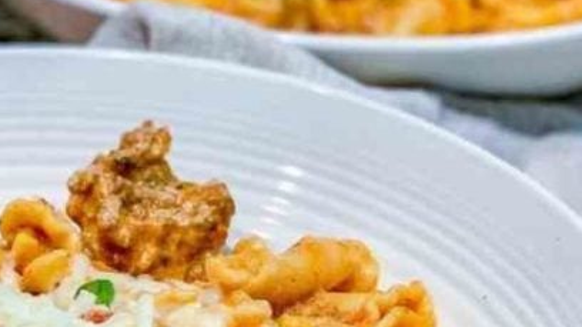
the point at column 437, row 102 z-depth: 71.6 cm
estimated 3D distance, the point at column 201, row 100 to the ground beef crumble @ column 147, row 209: 7.0 cm
the point at column 201, row 100 z-depth: 68.5 cm
